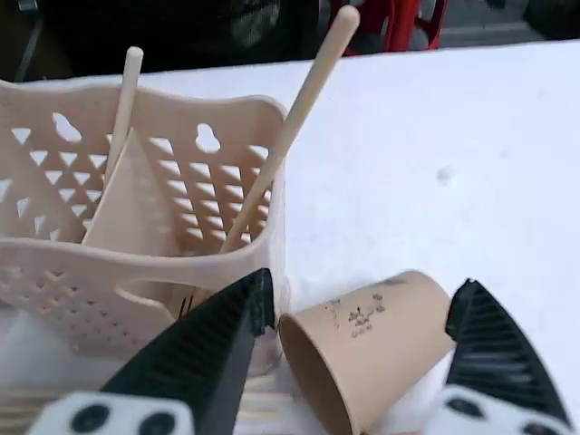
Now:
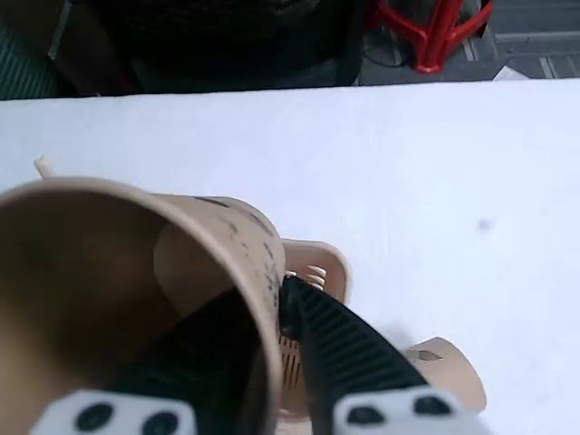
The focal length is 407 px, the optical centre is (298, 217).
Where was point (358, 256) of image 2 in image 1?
[326, 209]
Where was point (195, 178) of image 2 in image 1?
hidden
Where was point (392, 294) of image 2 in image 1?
[364, 242]
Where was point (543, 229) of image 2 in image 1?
[511, 175]
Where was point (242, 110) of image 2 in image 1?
[204, 84]
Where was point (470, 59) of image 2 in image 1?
hidden
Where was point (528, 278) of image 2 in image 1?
[502, 219]
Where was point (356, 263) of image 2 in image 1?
[325, 215]
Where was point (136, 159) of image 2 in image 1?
hidden
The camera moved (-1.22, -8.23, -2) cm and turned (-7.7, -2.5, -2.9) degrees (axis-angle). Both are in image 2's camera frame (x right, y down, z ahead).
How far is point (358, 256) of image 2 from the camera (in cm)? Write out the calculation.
Match in image 1: (326, 209)
Lens distortion: small
With the camera's turn undone = (326, 209) rotated by (7.7, 2.5, 2.9) degrees = (346, 156)
Disparity in y = 156 - 256 = -100 px
Pixels from centre = 156 - 217 = -61 px
Depth = (focal length · move down - pixels from centre · move ahead) / disparity = (407 · (-8.23) - (-61) · (-2)) / (-100) = (-3349.61 - 122) / (-100) = -3471.61 / (-100) = 34.7 cm
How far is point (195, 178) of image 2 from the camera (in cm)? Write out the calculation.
Match in image 1: hidden, so can't triangulate
Depth ≈ 37.8 cm
